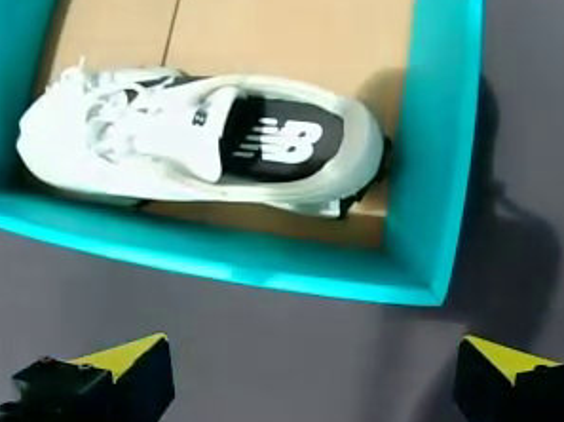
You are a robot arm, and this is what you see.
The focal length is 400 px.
i need the depth for the spot at [416, 137]
Roughly 26.0 cm from the viewpoint.
i need the depth for the spot at [460, 59]
Roughly 19.0 cm from the viewpoint.
i need the depth for the spot at [29, 229]
Roughly 19.8 cm from the viewpoint.
i need the depth for the spot at [234, 156]
Roughly 28.5 cm from the viewpoint.
